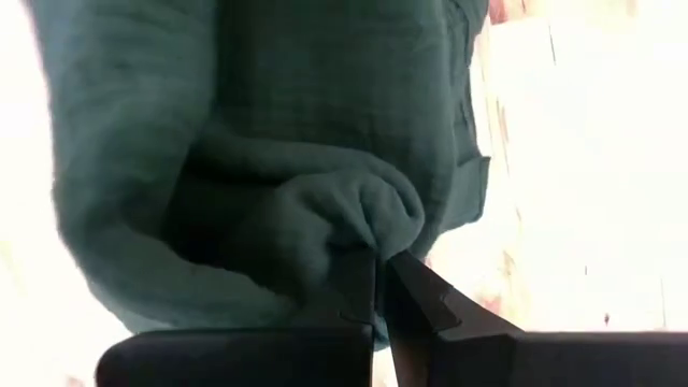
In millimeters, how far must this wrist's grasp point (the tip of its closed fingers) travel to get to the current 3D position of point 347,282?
35

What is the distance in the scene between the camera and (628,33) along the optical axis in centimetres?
20.5

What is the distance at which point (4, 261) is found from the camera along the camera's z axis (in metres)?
0.216

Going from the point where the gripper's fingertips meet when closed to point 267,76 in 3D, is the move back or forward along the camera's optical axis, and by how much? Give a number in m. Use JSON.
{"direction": "forward", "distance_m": 0.042}

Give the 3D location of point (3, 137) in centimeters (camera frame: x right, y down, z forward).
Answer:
(-20.1, -3.5, 20.3)

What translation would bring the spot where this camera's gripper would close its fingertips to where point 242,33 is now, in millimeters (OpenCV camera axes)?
(-55, -90, 42)

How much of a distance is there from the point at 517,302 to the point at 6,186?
0.332m

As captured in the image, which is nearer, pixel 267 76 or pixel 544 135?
pixel 267 76

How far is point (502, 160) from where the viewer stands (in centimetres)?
21.6

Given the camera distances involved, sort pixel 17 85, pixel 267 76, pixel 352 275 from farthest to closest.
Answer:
pixel 17 85 → pixel 267 76 → pixel 352 275

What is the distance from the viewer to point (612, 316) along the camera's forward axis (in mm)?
237

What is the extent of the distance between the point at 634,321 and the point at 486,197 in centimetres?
14.3

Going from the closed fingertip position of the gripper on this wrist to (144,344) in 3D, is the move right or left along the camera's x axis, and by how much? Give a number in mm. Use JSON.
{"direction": "left", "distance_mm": 30}

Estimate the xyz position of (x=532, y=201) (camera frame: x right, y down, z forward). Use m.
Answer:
(0.121, 0.004, 0.221)

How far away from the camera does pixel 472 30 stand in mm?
195

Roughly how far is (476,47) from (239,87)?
5.56 inches

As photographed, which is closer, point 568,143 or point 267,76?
point 267,76

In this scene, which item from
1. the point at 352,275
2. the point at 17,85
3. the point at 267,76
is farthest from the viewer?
the point at 17,85

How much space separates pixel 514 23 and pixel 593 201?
0.124m

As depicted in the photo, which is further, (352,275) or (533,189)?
(533,189)

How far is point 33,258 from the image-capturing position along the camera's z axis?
0.216 meters

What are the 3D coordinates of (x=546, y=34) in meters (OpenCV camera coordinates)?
(0.120, -0.096, 0.204)

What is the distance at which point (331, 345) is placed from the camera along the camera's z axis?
3.4cm

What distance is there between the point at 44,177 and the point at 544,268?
32.1cm

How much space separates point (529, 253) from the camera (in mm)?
227

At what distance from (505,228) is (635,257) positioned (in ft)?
0.307

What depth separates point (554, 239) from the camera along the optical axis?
0.226m
